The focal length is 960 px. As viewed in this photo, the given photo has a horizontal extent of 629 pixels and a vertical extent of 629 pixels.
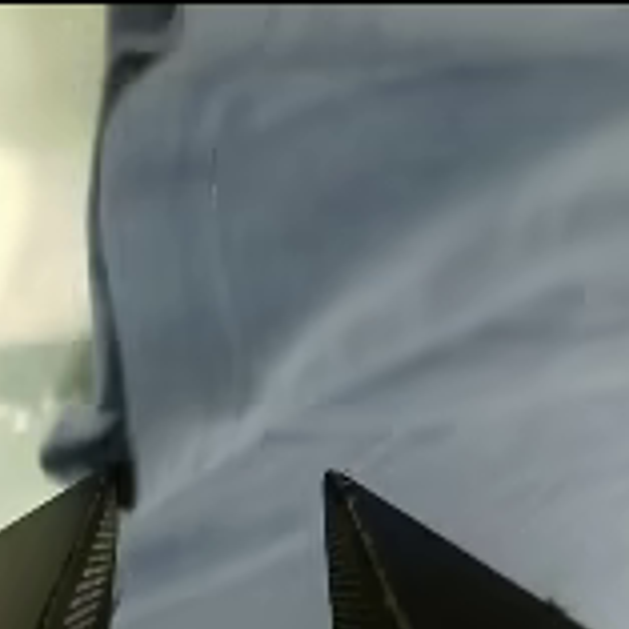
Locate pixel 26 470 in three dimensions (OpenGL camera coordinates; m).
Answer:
(-0.062, -0.034, -0.203)

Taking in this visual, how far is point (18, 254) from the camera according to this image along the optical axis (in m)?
0.17

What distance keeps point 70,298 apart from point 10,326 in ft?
0.04

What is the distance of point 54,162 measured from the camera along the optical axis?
0.547 feet

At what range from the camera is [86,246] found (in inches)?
7.04

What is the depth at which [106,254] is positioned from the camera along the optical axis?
0.597 feet

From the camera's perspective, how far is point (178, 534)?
0.776 feet

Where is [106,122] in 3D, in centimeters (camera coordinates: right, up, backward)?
(-3.6, 3.4, -16.7)

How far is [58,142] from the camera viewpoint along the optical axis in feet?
0.54

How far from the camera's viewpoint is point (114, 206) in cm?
17.7

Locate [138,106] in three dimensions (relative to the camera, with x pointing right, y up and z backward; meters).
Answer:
(-0.031, 0.037, -0.168)

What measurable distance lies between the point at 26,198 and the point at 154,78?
31 millimetres

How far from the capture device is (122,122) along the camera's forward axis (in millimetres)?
168

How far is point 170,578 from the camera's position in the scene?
0.24m
